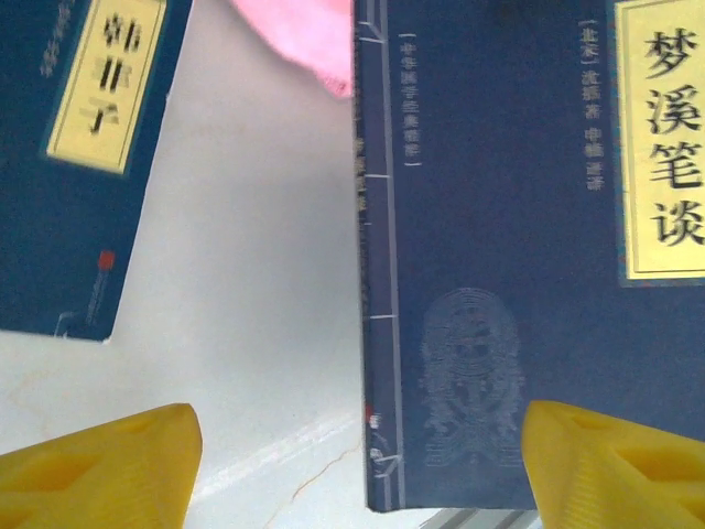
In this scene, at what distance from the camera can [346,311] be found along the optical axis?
273 mm

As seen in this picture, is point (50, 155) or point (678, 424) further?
point (50, 155)

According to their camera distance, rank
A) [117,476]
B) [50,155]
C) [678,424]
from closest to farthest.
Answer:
[117,476], [678,424], [50,155]

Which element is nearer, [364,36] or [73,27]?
[364,36]

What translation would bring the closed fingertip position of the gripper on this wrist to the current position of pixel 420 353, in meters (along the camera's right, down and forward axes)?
(0.021, -0.005, 0.052)

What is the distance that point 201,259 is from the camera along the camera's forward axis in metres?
0.227

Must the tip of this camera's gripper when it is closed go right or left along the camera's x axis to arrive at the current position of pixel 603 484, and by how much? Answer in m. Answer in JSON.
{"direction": "right", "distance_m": 0.036}

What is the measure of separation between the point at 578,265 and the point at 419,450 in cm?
8.1

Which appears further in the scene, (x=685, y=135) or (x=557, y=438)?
(x=685, y=135)

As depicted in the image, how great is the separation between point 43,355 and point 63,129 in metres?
0.098

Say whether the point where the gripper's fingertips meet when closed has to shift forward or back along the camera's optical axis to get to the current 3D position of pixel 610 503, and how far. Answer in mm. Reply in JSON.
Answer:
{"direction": "back", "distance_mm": 30}

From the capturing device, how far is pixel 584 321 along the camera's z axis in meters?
0.141

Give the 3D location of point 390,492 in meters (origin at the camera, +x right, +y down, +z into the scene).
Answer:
(0.013, 0.077, 0.145)

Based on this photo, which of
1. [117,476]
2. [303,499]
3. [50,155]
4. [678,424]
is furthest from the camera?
[303,499]

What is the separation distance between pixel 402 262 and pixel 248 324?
12.1 cm

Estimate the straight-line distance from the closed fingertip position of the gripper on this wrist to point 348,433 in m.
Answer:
0.182

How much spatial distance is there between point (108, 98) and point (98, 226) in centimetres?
6.0

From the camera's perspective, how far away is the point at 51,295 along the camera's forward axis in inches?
6.92

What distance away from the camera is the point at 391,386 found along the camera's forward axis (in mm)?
146

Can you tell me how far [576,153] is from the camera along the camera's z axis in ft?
0.467

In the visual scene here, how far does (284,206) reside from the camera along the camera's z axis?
0.258 metres

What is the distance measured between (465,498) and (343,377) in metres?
0.130

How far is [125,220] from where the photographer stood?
0.635 ft

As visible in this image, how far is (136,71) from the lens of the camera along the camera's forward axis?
0.673 ft

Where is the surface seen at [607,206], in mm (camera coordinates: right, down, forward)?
(83, -19, 140)

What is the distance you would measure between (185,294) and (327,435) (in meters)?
0.116

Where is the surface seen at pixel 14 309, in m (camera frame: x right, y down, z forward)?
(-0.134, 0.018, 0.169)
